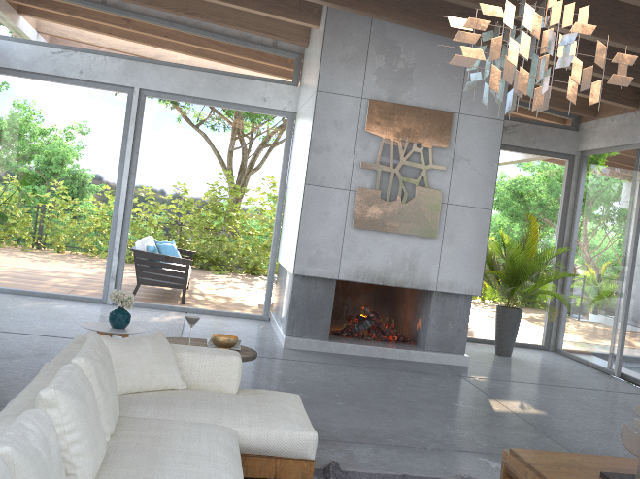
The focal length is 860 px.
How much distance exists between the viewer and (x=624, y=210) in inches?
394

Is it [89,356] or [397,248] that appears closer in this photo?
[89,356]

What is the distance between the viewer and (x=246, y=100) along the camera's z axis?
10.9 meters

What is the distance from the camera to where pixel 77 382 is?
330cm

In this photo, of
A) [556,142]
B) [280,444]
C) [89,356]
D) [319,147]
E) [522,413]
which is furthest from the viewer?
[556,142]

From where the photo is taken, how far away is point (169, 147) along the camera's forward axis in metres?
10.8

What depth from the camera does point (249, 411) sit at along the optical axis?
4584mm

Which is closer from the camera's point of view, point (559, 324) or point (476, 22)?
point (476, 22)

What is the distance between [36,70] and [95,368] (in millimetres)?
7719

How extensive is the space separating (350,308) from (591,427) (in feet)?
15.6

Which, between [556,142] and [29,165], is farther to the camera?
[556,142]

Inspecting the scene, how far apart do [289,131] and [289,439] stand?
7.00 m

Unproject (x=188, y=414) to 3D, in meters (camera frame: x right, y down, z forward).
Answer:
(-0.66, 0.89, 4.43)

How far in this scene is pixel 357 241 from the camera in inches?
355

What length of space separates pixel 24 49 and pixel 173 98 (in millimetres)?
1802

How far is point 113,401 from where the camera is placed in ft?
12.6

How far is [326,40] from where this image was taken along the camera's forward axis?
8.88 meters

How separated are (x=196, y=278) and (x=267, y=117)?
222 cm

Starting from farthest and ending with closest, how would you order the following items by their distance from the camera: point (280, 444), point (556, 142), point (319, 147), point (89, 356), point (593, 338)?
point (556, 142) → point (593, 338) → point (319, 147) → point (280, 444) → point (89, 356)

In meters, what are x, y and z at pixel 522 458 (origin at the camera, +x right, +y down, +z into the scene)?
(0.98, 1.06, 4.11)

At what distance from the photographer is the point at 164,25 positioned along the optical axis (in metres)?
10.7

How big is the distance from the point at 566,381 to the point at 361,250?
2.58m

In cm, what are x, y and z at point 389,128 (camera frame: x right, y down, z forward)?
(73, -116, 896)
